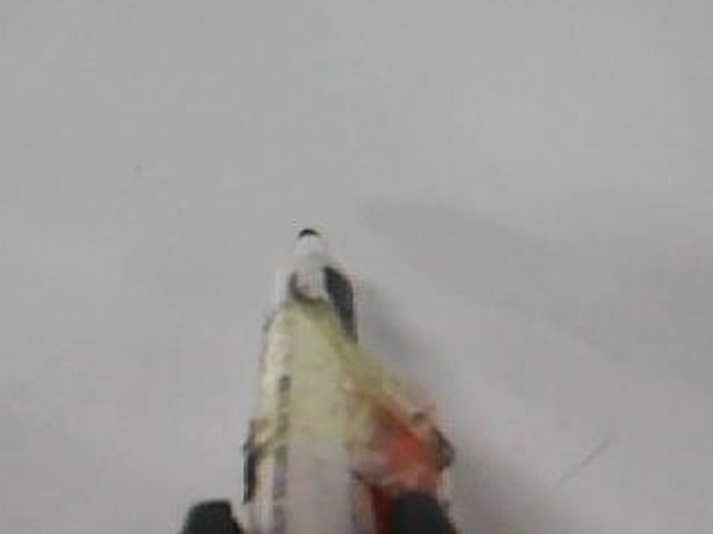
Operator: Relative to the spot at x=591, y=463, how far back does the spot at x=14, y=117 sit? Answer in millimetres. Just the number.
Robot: 78
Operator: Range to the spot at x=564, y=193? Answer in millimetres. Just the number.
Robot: 202
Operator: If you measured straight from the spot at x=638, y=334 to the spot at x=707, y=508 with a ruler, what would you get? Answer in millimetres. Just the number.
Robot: 33
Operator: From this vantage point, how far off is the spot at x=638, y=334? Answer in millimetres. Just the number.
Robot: 200
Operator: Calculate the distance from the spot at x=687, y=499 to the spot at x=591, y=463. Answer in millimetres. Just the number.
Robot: 19
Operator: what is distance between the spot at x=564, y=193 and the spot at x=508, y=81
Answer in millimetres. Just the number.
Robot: 23
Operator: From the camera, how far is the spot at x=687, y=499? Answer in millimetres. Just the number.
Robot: 201
